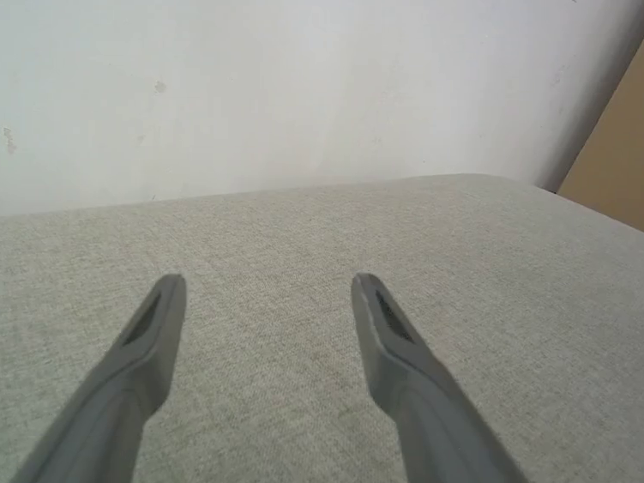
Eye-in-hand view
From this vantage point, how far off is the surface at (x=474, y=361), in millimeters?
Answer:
198 millimeters
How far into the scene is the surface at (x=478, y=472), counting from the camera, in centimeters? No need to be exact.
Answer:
6 centimeters
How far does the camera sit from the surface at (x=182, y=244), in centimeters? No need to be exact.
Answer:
24 centimeters
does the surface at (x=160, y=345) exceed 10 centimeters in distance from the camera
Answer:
no
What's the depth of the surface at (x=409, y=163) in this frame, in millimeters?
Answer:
681 millimeters
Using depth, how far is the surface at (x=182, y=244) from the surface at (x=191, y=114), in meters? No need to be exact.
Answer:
0.22 meters
